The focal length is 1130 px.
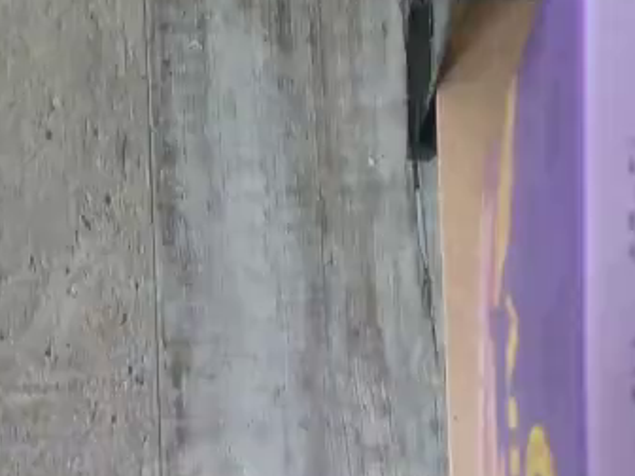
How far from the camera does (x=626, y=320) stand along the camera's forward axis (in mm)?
102

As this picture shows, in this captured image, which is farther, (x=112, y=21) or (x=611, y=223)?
(x=112, y=21)

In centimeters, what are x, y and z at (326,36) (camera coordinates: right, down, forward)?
(0.3, -6.7, 38.1)

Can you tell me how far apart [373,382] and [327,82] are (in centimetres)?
10.0

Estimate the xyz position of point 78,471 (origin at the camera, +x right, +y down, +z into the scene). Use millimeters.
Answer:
(-77, 75, 369)

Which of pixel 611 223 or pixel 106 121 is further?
pixel 106 121

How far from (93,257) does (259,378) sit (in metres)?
0.07

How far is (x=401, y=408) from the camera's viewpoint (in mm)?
368

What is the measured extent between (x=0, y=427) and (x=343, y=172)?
0.14 meters

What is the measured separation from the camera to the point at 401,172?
14.79 inches

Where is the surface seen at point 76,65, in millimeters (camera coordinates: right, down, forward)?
(-79, -57, 382)

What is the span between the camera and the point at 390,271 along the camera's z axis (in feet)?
1.22

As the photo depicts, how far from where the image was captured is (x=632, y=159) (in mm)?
102

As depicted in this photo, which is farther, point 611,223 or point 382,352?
point 382,352

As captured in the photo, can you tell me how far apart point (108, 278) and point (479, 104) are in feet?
0.47

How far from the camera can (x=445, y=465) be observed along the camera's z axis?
366mm

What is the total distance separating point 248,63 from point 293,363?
0.330ft

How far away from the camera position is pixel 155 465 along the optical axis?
368 millimetres

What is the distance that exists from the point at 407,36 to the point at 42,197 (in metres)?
0.13

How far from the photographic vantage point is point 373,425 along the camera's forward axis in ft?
1.21

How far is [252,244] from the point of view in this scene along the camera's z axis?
37.4 cm
